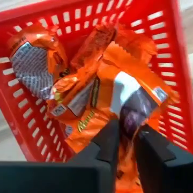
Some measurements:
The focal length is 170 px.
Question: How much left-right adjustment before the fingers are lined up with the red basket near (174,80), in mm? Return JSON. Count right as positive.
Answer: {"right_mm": 33}

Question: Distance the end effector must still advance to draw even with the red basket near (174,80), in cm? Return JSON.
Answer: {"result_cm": 1.9}

